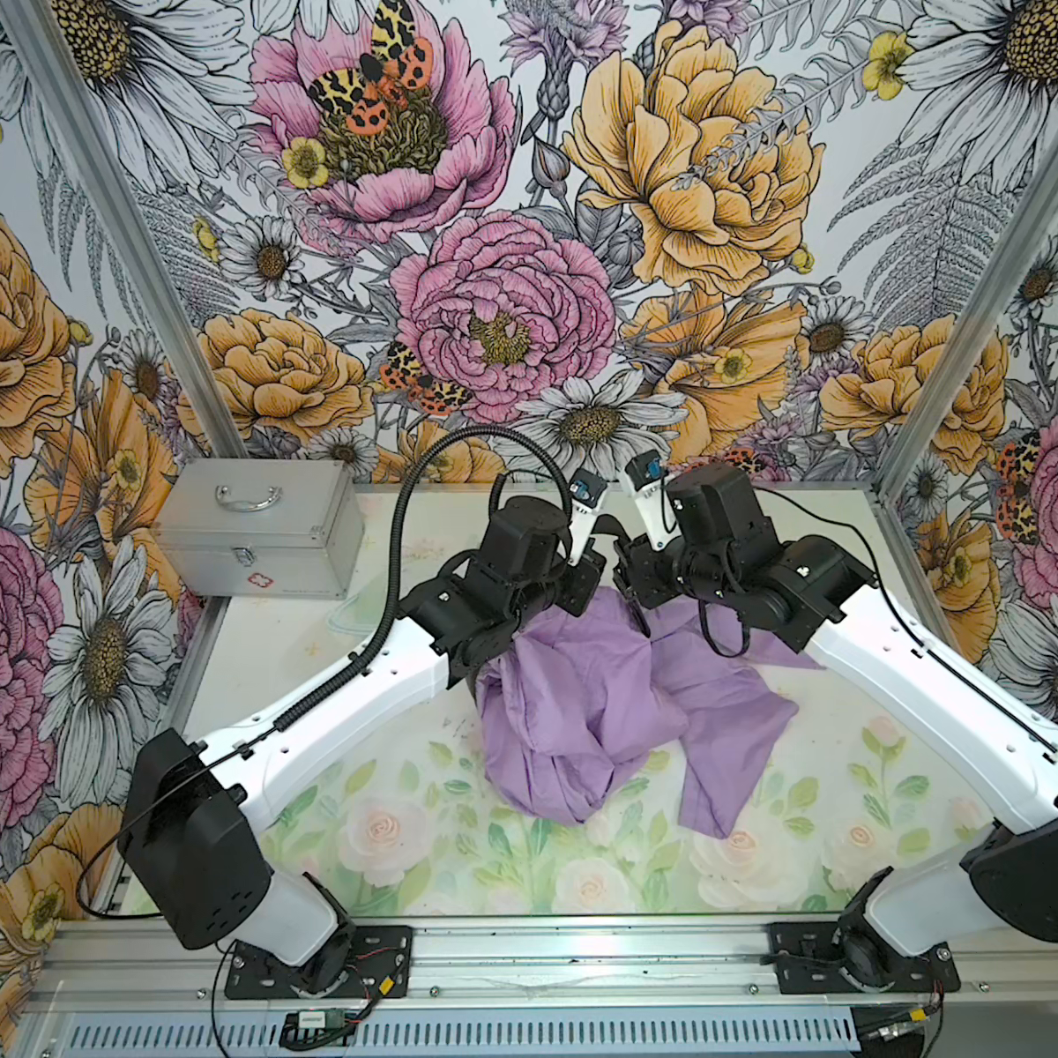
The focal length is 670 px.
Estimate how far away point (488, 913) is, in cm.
79.1
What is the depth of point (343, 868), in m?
0.822
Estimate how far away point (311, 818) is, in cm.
86.4
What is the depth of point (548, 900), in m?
0.800
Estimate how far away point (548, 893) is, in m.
0.807
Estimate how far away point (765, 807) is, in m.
0.874
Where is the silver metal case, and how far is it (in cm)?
(260, 527), 97.0 cm
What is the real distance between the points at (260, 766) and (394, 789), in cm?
47.8
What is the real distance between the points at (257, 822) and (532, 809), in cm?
44.6
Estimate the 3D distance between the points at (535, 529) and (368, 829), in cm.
51.8
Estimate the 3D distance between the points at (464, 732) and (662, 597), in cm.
40.6
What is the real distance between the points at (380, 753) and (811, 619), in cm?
64.1
